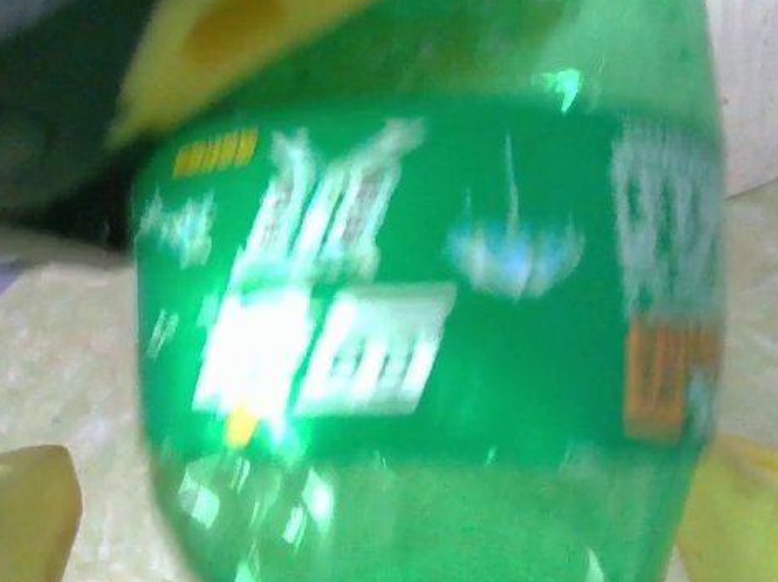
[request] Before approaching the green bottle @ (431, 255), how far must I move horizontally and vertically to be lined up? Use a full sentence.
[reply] The alignment correction needed for the green bottle @ (431, 255) in the gripper's frame is 0.4 centimetres to the right and 4.8 centimetres up.
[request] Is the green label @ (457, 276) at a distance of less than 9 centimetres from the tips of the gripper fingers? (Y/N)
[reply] Y
